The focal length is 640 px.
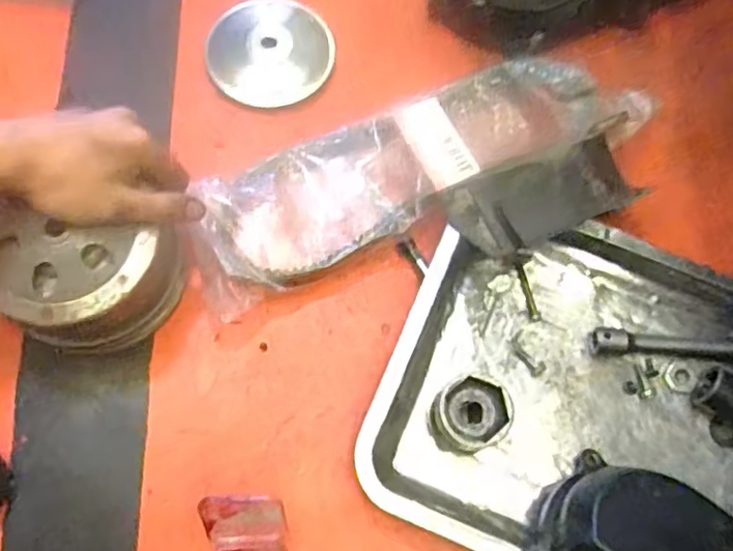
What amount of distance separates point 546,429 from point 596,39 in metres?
0.36

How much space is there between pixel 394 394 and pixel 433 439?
0.05 meters

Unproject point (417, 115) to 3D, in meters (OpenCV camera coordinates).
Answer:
(0.044, -0.136, 0.543)

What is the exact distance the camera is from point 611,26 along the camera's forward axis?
59.7 centimetres

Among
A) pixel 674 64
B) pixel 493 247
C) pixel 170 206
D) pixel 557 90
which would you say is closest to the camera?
pixel 170 206

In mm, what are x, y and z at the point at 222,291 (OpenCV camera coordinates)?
(-107, 12, 474)

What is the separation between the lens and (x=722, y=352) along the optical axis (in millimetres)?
503

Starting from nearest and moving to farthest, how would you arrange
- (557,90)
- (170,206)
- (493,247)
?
(170,206) < (493,247) < (557,90)

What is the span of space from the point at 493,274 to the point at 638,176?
170mm

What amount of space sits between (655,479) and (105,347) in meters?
0.40

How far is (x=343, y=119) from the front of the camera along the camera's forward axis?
57.1cm

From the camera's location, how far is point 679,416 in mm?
497

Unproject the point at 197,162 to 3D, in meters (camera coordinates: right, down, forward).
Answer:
(-0.146, -0.098, 0.549)

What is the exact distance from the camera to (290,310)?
503 millimetres

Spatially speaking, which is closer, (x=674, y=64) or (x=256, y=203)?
(x=256, y=203)

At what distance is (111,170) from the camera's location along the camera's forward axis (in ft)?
1.35

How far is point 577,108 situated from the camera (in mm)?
540

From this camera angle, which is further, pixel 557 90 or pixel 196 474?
pixel 557 90

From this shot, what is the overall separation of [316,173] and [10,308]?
240 millimetres

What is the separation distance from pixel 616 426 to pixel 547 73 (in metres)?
0.30

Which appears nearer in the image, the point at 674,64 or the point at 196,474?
the point at 196,474

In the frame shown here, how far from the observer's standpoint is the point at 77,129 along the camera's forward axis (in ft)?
1.33

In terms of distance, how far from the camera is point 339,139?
0.53 m
